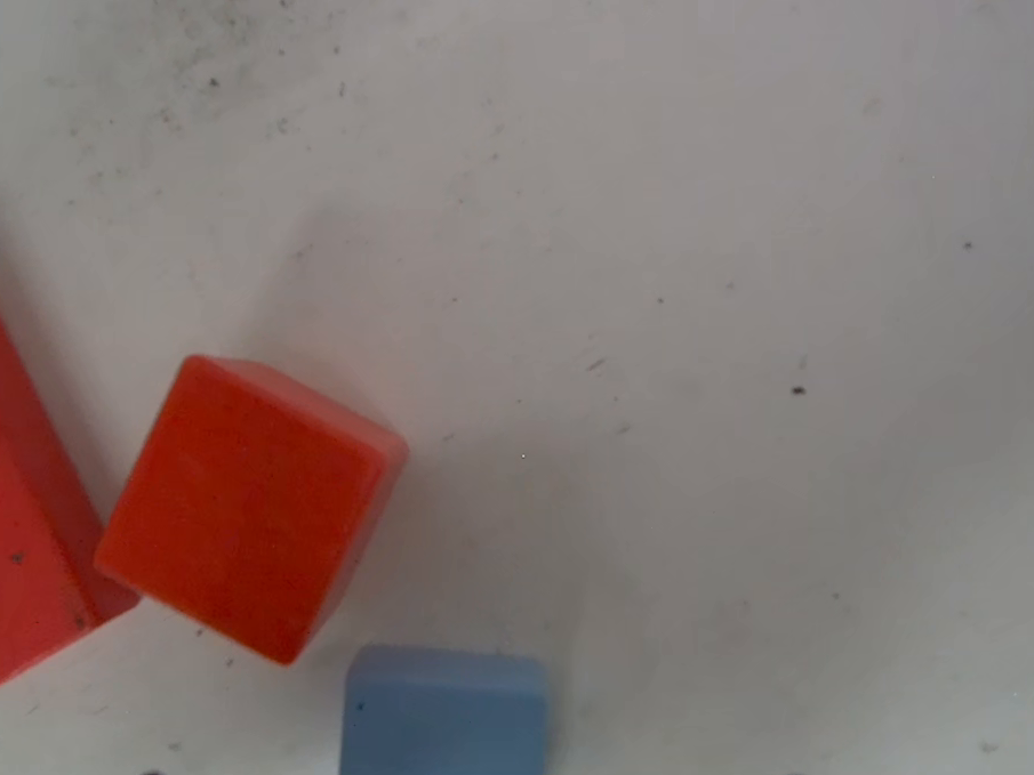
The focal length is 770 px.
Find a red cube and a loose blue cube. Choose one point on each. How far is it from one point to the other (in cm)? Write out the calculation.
Red cube: pixel (247, 505), depth ≈ 10.5 cm
Loose blue cube: pixel (443, 765), depth ≈ 11.4 cm
Difference in the image plane ≈ 4.6 cm
Depth difference = 11.4 - 10.5 = 0.9 cm
Distance = √(difference in the image plane² + depth difference²) = √(4.6² + 0.9²) = 4.7 cm
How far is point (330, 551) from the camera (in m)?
0.106
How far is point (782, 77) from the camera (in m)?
0.129
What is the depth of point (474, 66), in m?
0.128
